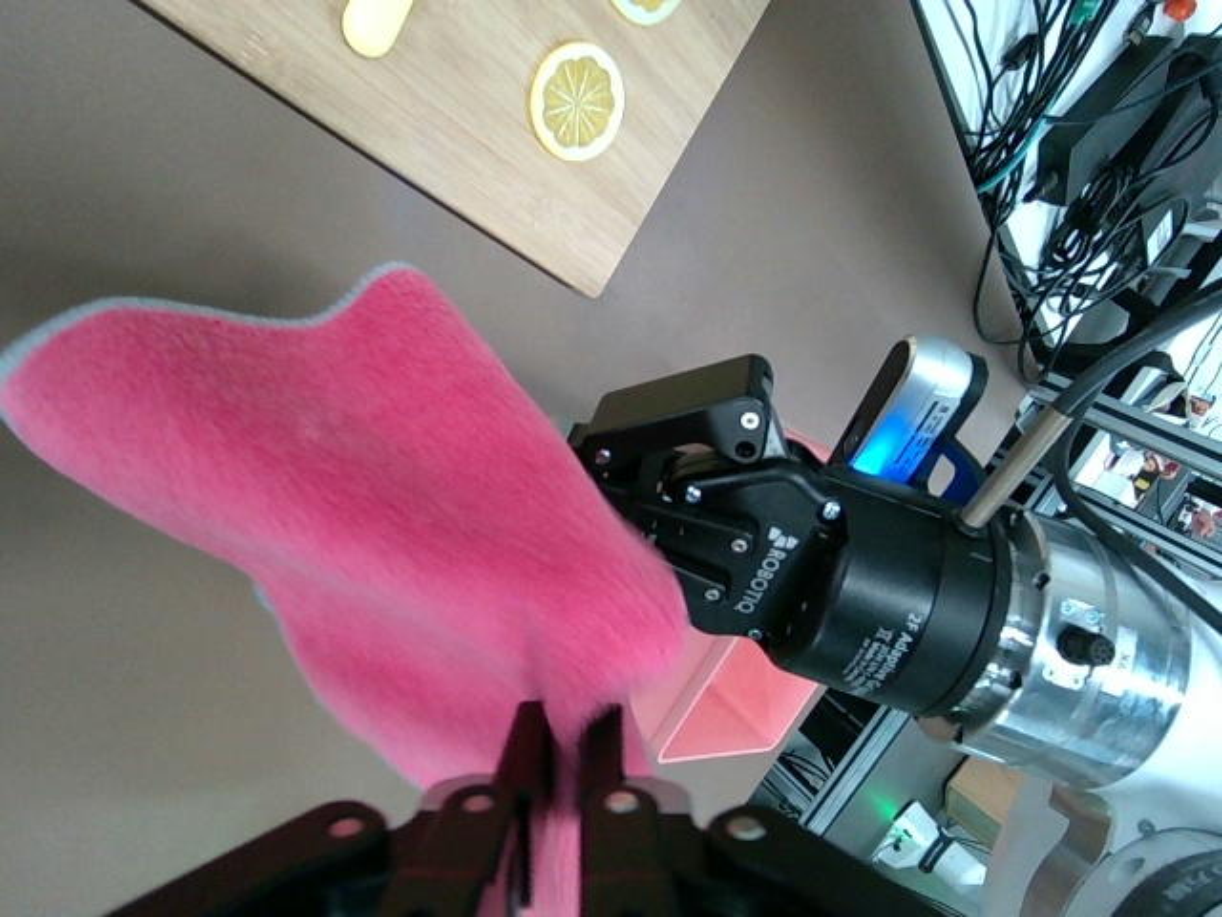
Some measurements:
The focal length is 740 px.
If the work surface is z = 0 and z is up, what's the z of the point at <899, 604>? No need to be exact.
29 centimetres.
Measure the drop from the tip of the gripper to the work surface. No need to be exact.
28 centimetres.
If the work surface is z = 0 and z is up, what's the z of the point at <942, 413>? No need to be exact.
27 centimetres.
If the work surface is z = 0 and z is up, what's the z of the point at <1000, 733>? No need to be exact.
33 centimetres.
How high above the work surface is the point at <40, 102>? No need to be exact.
0 centimetres.
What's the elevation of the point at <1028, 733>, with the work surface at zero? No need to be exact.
34 centimetres.
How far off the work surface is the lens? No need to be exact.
36 centimetres.
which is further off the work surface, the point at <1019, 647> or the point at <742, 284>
The point at <1019, 647>.
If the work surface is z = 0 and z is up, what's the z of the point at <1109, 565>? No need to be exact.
33 centimetres.
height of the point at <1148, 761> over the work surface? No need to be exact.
37 centimetres.
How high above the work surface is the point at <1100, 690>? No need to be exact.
35 centimetres.
